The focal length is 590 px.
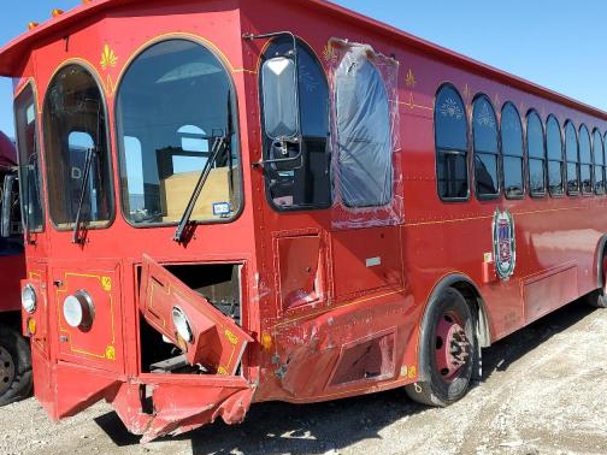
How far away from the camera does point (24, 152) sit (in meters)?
4.45

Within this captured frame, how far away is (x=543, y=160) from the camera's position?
22.8 ft

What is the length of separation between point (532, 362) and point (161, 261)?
4.27 meters

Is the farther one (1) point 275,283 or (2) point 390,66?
(2) point 390,66

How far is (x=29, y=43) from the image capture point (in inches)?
159

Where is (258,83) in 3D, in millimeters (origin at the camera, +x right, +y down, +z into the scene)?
(-251, -797, 3282)

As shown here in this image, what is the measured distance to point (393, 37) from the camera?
436 centimetres

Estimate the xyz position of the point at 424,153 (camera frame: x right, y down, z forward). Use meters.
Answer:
(0.95, -0.58, 4.69)

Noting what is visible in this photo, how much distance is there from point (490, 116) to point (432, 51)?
1.28 meters

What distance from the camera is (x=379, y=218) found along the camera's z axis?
13.4ft

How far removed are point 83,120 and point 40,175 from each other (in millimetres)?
639

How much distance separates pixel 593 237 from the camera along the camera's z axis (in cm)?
840

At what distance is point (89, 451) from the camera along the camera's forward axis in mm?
4137

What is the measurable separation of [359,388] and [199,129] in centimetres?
194

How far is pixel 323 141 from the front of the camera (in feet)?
12.0

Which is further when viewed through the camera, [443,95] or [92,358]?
[443,95]

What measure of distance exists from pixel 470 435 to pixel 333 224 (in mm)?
1832

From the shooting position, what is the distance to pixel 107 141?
358 centimetres

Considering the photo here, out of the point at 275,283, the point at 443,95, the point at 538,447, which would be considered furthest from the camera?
the point at 443,95

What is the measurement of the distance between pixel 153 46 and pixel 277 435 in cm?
278

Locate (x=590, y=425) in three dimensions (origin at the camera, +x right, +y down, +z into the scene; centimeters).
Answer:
(204, 141, 427)

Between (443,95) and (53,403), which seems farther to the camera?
(443,95)

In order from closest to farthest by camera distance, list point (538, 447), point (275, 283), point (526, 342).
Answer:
point (275, 283) → point (538, 447) → point (526, 342)
